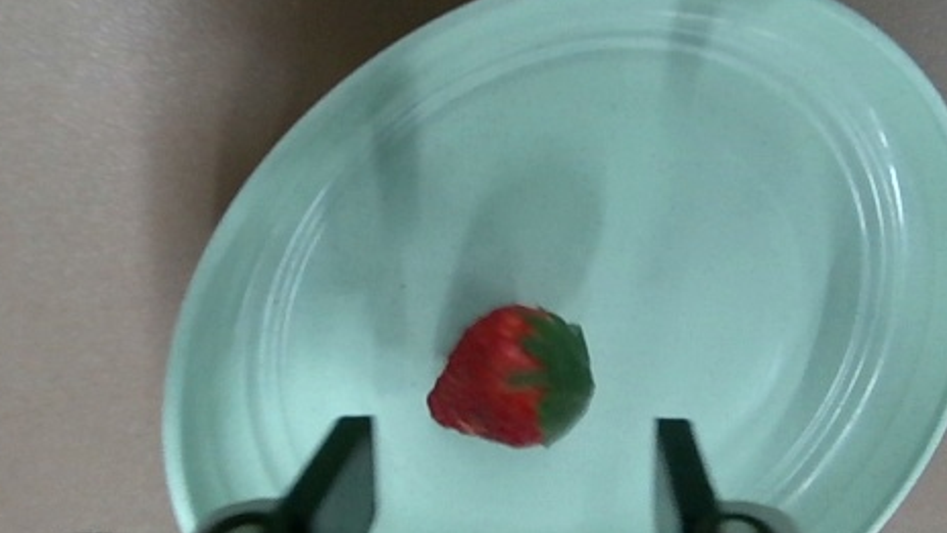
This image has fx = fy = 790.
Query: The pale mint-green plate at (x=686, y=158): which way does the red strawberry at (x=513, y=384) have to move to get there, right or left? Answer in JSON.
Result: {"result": "right"}
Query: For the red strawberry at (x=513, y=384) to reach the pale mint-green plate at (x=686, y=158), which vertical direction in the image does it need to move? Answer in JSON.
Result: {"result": "up"}
